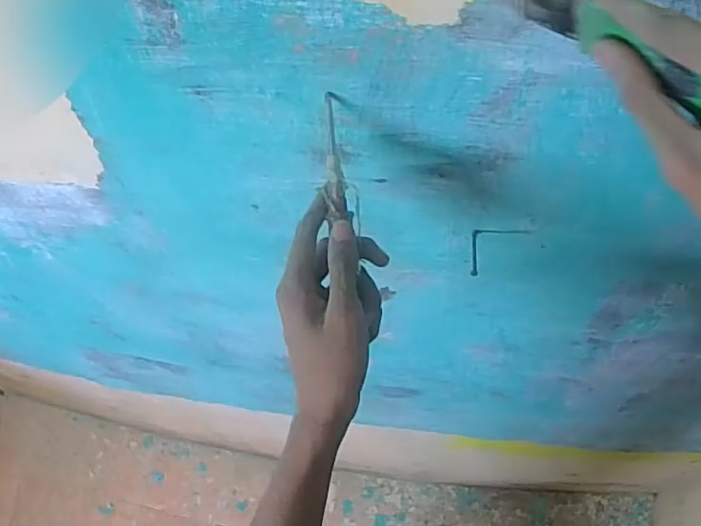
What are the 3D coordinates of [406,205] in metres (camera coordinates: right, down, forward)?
(0.051, -0.052, 0.531)

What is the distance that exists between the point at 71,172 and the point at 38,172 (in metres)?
0.048

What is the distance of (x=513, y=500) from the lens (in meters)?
1.986

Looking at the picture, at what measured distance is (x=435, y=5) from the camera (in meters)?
0.322

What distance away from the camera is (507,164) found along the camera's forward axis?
448 millimetres

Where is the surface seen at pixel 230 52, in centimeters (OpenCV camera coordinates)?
(-8.3, -14.6, 38.4)

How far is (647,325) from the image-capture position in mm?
674

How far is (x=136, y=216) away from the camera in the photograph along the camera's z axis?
0.624 metres

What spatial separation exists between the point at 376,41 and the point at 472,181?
164 mm

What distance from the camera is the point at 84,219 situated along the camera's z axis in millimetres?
662

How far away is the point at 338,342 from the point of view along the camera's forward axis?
374mm

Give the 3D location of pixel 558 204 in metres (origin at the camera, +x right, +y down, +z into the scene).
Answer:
(0.180, -0.049, 0.483)

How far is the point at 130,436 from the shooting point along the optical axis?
2.197 m

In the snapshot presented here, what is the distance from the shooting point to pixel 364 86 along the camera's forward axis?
39.7 cm
